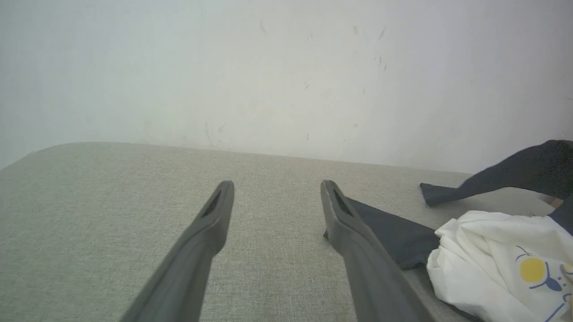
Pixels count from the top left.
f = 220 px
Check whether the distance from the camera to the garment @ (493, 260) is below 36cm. Yes.
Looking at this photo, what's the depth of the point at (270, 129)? About 59.1cm.
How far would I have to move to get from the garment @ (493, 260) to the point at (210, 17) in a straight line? About 60.4cm.
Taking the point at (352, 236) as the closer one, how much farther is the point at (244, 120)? About 49.6cm.
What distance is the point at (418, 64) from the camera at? About 53.5cm.
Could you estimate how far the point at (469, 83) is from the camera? About 57.2cm.
